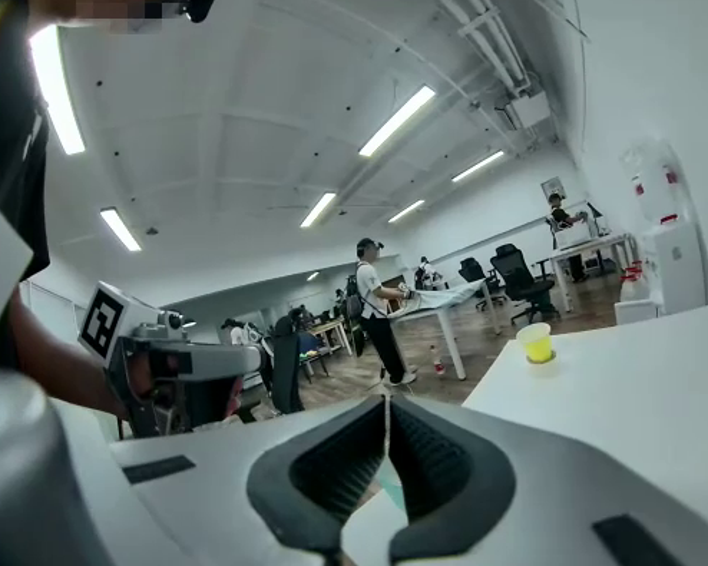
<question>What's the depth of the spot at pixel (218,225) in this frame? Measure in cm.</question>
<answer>429.5cm</answer>
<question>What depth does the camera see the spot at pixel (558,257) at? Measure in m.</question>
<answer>1.895m</answer>
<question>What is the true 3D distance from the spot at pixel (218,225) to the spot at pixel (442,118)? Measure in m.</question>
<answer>4.771m</answer>
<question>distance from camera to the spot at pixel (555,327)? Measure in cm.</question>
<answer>173.9cm</answer>
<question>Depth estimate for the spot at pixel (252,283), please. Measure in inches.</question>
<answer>177.9in</answer>
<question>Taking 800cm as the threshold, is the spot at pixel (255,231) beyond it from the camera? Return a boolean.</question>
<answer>false</answer>
